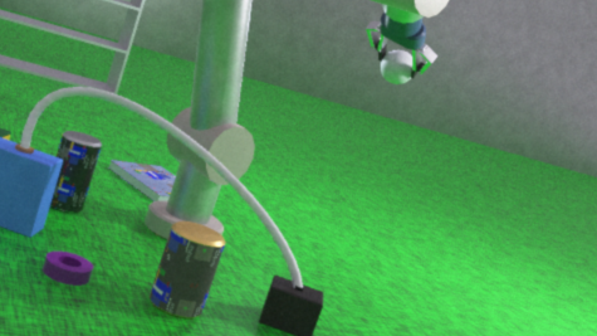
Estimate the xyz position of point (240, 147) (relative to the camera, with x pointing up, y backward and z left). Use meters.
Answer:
(0.033, -1.374, 0.095)

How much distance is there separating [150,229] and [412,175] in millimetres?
1707

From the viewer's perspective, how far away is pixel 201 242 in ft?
3.49

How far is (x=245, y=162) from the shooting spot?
1.40 meters

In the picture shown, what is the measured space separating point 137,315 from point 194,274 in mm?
87

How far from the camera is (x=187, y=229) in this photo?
3.565 ft

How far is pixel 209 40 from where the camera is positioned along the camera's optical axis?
1300 millimetres

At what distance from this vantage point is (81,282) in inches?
42.18

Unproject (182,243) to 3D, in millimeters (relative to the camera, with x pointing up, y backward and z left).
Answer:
(-96, -1065, 147)

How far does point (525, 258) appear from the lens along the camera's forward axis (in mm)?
2231

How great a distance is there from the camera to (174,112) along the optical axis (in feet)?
8.46

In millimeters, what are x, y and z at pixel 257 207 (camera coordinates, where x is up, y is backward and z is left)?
(-56, -1202, 60)

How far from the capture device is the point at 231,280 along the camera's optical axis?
1.30 m

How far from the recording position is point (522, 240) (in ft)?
8.05

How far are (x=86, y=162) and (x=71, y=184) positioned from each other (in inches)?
1.65
